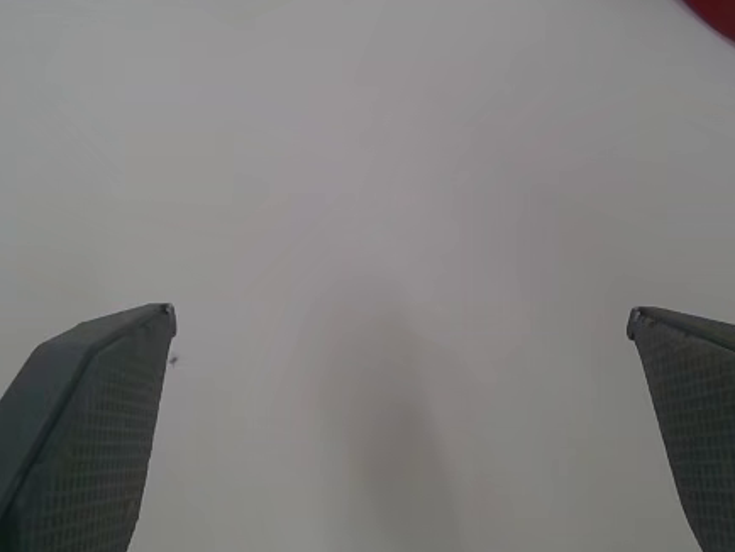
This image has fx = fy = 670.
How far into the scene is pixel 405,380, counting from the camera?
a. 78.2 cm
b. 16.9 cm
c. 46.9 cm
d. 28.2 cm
b.
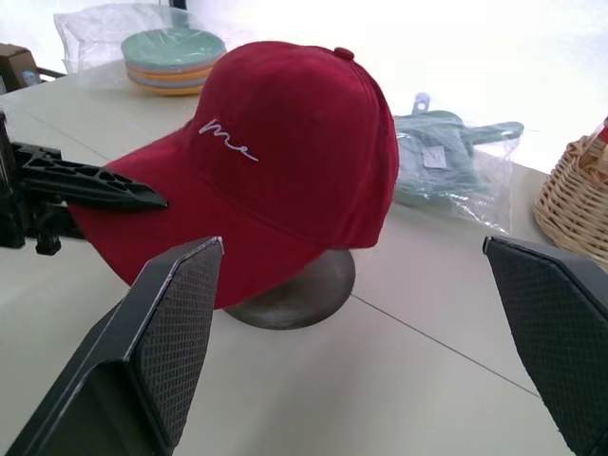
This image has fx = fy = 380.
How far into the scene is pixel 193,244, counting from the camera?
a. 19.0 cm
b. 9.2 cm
b.
